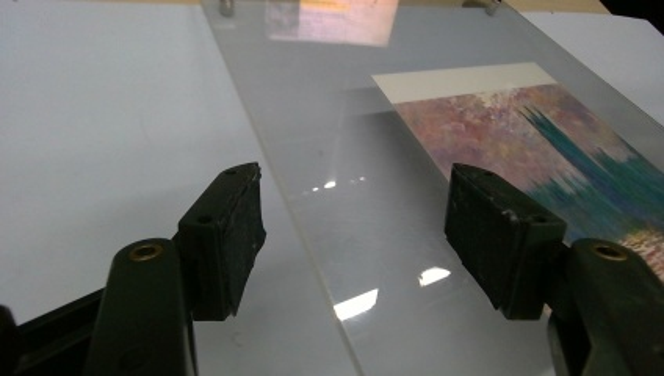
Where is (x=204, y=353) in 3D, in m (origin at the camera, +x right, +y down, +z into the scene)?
(-0.045, 0.058, 0.119)

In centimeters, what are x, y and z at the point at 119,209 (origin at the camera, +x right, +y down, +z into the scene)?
(-8.3, 0.8, 13.2)

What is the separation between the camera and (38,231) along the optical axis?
12.0 cm

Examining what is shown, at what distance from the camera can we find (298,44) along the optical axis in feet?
0.666

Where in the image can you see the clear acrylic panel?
(353, 195)

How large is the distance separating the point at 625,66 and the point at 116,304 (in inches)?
17.60

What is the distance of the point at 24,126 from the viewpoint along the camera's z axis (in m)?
0.134

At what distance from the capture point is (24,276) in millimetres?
113

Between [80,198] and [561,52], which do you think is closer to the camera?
[80,198]

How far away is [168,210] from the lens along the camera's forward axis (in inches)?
5.39

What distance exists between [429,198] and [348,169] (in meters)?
0.047

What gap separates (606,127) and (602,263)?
6.90 inches

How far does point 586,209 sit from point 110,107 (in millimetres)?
214

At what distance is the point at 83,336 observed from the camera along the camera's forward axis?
6.3 centimetres

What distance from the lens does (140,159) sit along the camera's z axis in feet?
0.468

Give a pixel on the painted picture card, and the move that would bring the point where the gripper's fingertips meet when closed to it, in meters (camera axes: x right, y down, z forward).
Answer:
[541,148], offset (0.094, -0.028, 0.055)

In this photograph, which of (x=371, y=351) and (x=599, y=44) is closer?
(x=371, y=351)

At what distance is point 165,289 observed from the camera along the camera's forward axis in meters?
0.060

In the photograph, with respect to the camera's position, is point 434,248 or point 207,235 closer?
point 207,235
